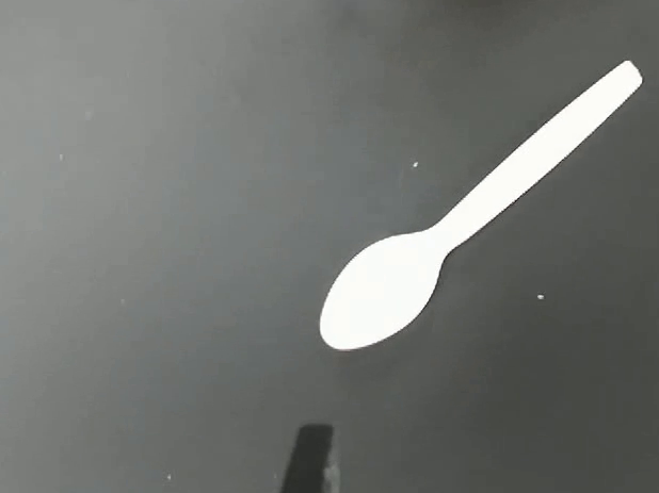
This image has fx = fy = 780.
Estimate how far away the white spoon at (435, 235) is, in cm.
29.1
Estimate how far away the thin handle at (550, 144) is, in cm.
27.5
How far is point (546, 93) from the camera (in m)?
0.28
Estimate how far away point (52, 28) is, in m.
0.27
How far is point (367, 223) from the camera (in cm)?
29.3
